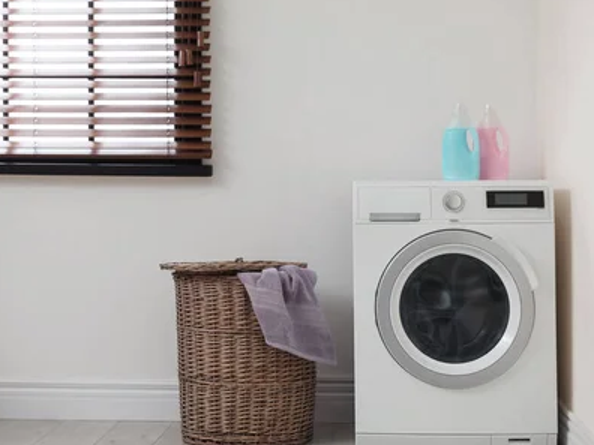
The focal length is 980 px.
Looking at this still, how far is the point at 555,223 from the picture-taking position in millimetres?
2908

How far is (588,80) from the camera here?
2478 millimetres

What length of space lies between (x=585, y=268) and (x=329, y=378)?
1012 millimetres

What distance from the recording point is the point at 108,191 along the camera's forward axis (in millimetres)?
3242

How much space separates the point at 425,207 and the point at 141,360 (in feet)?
3.72

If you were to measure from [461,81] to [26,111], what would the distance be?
142cm

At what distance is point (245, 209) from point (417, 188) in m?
0.73

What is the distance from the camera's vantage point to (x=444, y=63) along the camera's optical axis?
3.17 m

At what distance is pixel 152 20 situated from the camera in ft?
10.5

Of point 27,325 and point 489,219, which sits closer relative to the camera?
point 489,219

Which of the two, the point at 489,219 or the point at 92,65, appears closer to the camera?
the point at 489,219

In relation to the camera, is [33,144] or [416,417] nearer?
[416,417]

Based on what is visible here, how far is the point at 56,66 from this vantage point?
128 inches

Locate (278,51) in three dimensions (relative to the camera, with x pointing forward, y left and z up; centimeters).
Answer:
(321, 6, 56)

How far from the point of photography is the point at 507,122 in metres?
3.15

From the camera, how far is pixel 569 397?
8.91ft

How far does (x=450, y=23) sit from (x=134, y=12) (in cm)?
103

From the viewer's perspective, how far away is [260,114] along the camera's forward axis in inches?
127

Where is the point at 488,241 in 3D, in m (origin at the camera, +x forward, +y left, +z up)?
(2.68, -0.52, -0.05)

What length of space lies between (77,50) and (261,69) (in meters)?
0.61

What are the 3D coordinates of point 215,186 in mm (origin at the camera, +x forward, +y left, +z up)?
(3231, 268, 118)
